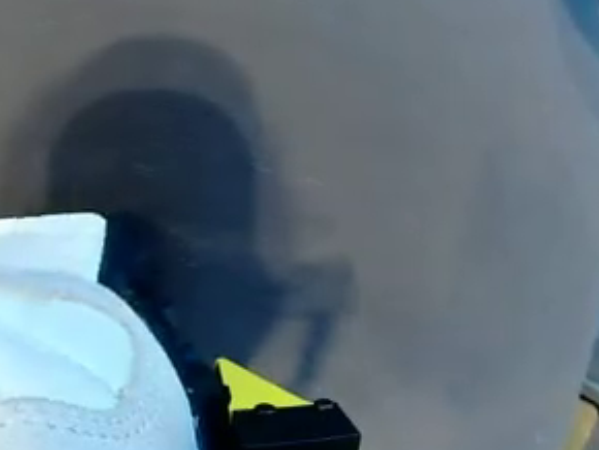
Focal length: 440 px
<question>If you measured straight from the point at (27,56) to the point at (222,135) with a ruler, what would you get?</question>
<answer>around 0.073 m</answer>
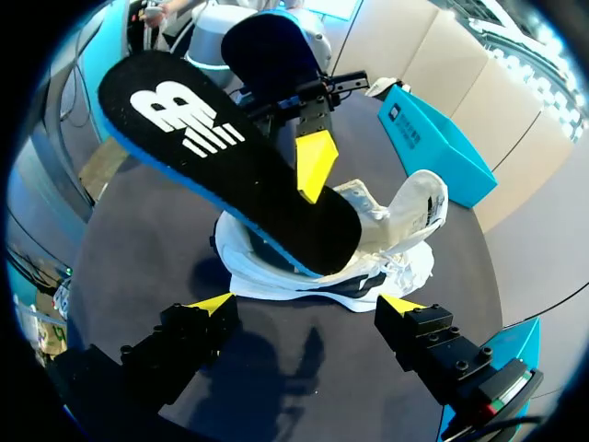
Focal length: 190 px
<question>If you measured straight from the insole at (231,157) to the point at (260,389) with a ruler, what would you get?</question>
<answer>around 0.227 m</answer>
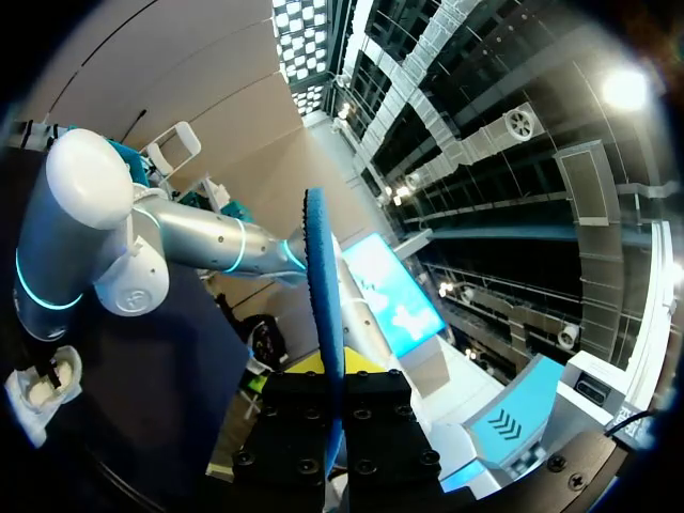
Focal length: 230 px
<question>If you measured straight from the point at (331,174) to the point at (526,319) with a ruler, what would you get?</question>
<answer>around 5.114 m</answer>
